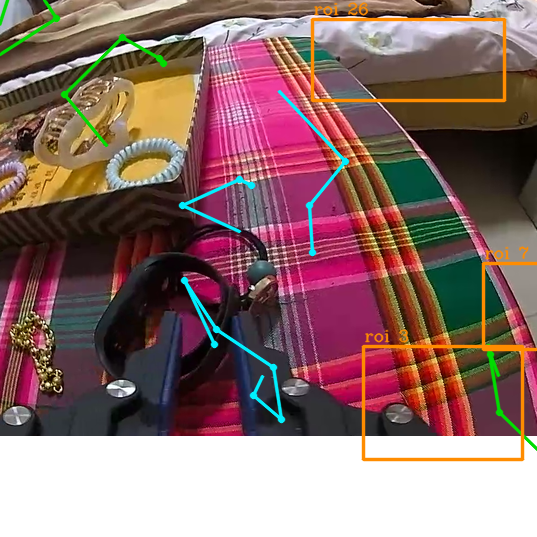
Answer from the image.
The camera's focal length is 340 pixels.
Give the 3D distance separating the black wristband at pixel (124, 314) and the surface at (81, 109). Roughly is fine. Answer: About 15 cm.
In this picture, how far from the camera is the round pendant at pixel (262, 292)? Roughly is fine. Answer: About 15 cm.
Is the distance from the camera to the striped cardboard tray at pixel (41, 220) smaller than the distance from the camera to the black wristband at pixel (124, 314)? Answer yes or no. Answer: No.
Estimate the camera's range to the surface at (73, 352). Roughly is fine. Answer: About 13 cm.
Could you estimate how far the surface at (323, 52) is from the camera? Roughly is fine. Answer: About 34 cm.
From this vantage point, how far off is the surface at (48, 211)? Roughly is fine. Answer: About 16 cm.
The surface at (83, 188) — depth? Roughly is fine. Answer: About 21 cm.
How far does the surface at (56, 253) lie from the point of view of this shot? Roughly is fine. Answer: About 18 cm.
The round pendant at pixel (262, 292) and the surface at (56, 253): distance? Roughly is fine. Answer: About 13 cm.
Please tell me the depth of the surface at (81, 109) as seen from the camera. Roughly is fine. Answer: About 20 cm.
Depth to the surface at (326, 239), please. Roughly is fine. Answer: About 17 cm.
